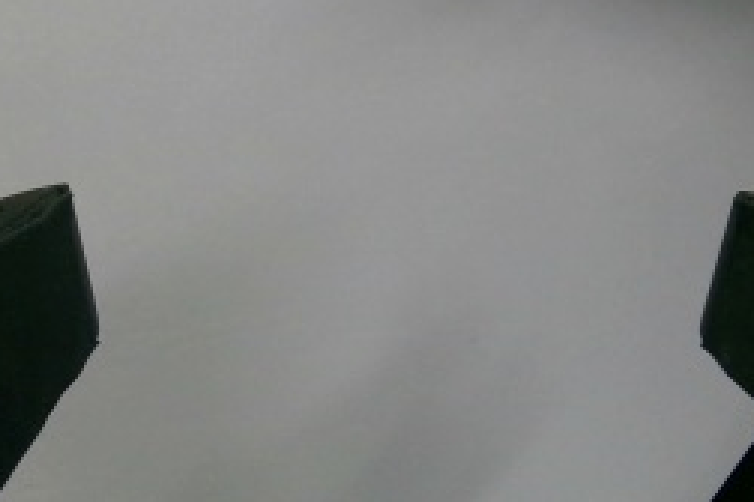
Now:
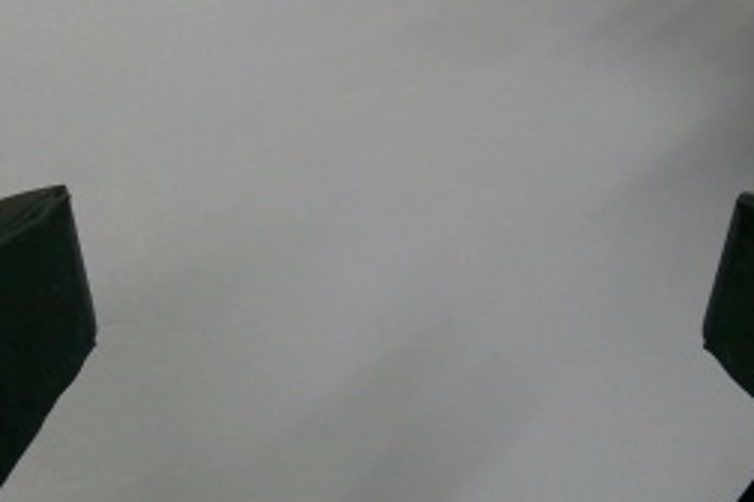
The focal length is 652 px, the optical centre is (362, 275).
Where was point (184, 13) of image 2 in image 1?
[154, 3]
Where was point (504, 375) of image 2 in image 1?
[486, 359]
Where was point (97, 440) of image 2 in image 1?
[70, 444]
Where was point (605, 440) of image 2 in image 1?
[592, 422]
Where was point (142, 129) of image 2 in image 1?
[113, 124]
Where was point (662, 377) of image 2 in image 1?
[651, 355]
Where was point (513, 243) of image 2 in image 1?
[495, 223]
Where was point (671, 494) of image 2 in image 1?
[661, 475]
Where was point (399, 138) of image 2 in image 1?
[376, 121]
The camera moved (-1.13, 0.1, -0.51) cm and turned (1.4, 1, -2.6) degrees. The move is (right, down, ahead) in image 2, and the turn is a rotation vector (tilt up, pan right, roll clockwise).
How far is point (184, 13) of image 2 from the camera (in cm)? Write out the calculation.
Same point in image 1: (154, 3)
Lens distortion: small
With the camera's turn undone = (154, 3) rotated by (-1.4, -1, 2.6) degrees = (156, 11)
Shift in x = 156 − 184 = -28 px
Pixels from centre = 156 − 362 = -206 px
Depth = (focal length × move right − pixels from centre × move ahead) ÷ shift = (652 × (-1.13) − (-206) × (-0.51)) ÷ (-28) = (-736.76 − 105.06) ÷ (-28) = -841.82 ÷ (-28) = 30.1 cm
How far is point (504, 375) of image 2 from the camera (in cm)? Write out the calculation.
Same point in image 1: (486, 359)
Lens distortion: small
With the camera's turn undone = (486, 359) rotated by (-1.4, -1, 2.6) degrees = (470, 380)
Shift in x = 470 − 504 = -34 px
Pixels from centre = 470 − 362 = 108 px
Depth = (focal length × move right − pixels from centre × move ahead) ÷ shift = (652 × (-1.13) − 108 × (-0.51)) ÷ (-34) = (-736.76 − (-55.08)) ÷ (-34) = -681.68 ÷ (-34) = 20.0 cm
